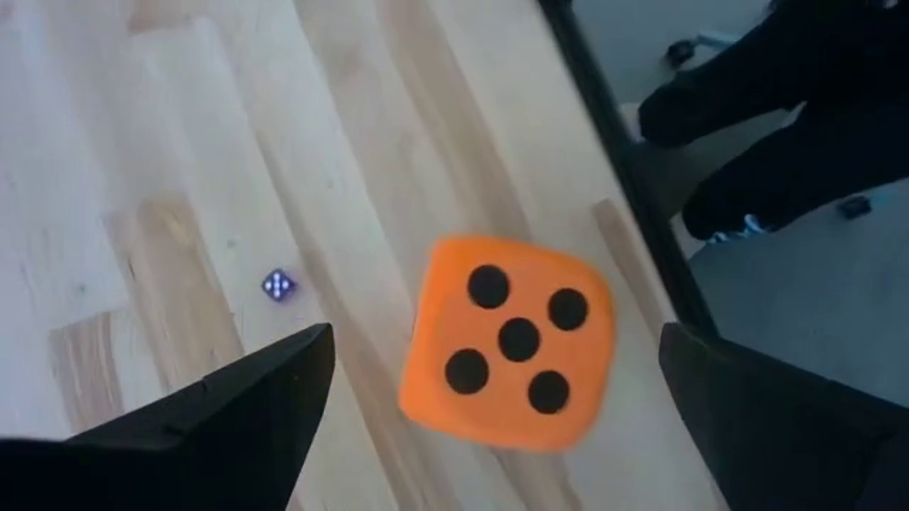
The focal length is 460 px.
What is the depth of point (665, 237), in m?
0.276
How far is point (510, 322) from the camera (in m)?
0.175
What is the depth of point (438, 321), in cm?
17.4
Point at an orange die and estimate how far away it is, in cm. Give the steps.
Location: (506, 371)
Opposite edges: (414, 323), (609, 366)
Size in pixels = √((609 − 414)² + (366 − 323)²) = 200 px
Actual size ≈ 7.7 cm
Distance = focal length × actual size ÷ size in pixels = 460 × 7.7 ÷ 200 = 17.7 cm
